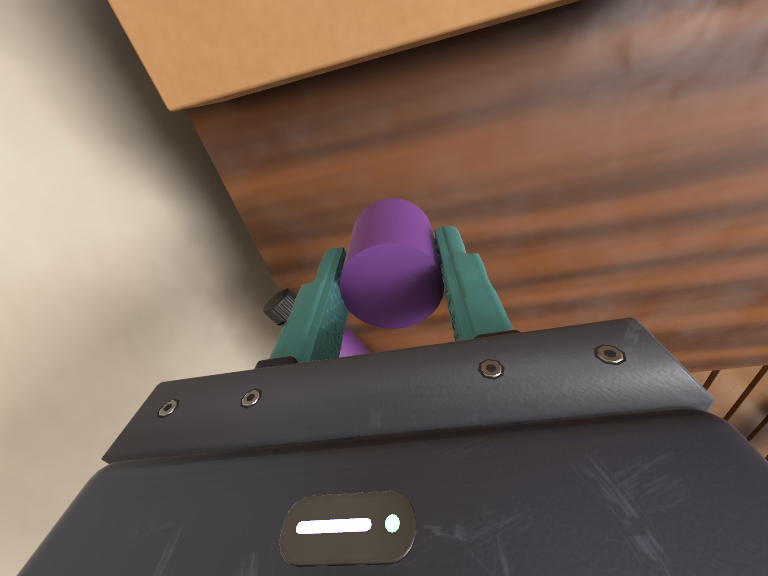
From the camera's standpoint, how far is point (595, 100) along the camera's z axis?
211 millimetres

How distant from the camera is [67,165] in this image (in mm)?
262

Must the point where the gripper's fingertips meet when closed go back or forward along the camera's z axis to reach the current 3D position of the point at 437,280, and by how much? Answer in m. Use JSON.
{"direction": "back", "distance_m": 0.028}

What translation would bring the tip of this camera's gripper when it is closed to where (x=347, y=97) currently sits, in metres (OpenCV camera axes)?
(-0.030, -0.118, 0.063)

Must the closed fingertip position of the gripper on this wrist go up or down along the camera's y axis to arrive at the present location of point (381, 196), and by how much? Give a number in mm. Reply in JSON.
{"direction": "up", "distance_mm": 60}

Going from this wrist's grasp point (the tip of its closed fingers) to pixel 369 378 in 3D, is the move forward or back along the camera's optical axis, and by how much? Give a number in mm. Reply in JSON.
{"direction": "back", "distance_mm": 89}

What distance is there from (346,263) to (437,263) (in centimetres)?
3.6

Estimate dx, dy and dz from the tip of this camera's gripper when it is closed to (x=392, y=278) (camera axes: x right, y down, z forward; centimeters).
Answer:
(-0.1, 1.3, -2.9)

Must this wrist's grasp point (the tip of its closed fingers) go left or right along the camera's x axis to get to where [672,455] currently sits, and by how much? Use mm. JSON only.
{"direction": "right", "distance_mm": 34}

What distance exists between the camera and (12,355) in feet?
0.689

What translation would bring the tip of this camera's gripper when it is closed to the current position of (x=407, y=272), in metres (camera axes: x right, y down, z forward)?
(0.005, 0.010, -0.031)

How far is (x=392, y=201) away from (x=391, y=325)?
2.43 inches

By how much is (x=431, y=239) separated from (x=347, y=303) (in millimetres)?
47

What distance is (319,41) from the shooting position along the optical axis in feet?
0.478

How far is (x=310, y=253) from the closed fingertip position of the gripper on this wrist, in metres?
0.157

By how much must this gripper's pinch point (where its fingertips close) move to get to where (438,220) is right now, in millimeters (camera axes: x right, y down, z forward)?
(44, -43, 115)

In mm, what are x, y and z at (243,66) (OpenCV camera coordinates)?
(-70, -111, 152)

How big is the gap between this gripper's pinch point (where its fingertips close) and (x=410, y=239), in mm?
33

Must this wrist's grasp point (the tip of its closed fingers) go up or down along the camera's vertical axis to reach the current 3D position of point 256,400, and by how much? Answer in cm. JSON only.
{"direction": "down", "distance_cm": 4.0}

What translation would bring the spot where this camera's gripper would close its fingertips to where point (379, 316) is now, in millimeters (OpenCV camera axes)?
(-6, 29, -16)
